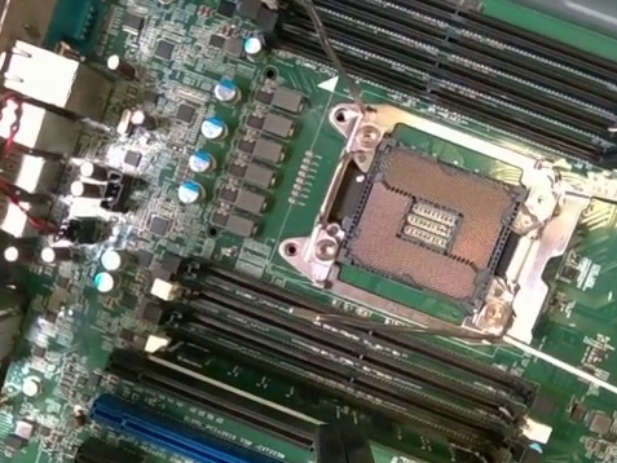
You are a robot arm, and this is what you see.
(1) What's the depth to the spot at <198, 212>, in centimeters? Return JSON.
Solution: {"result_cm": 20.6}
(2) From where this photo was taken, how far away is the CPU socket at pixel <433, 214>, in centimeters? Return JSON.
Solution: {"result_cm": 20.0}
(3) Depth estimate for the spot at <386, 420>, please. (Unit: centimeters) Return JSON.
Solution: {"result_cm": 19.7}
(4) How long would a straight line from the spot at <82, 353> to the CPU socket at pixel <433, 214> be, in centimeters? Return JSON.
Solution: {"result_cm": 15.6}
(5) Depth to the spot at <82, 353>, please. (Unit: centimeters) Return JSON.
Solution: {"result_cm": 21.0}
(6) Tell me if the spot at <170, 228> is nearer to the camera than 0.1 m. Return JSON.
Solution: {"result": false}
